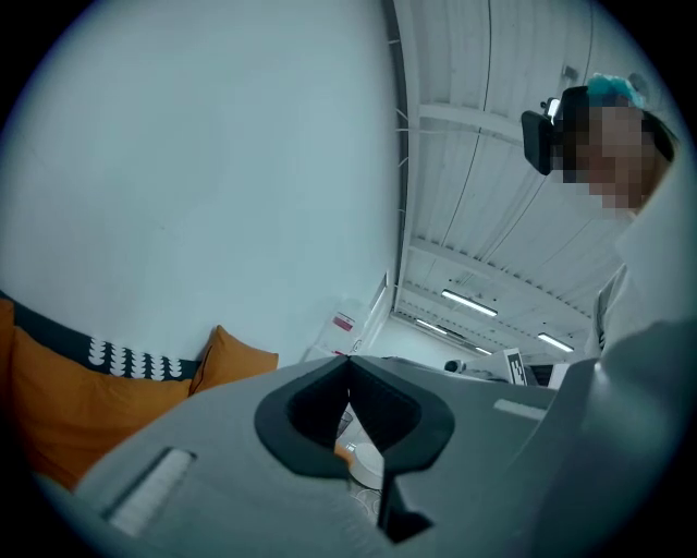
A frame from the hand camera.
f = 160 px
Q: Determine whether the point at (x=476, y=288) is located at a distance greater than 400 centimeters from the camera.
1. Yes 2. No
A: 2
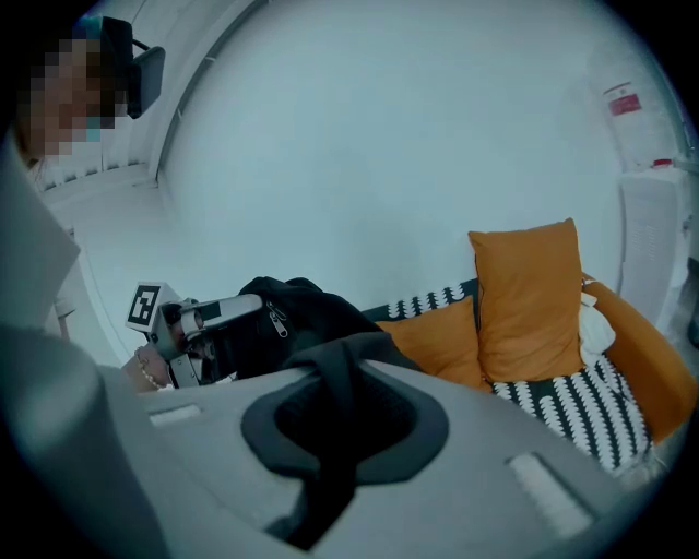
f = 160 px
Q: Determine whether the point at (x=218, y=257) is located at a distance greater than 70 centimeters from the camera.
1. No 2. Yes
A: 2
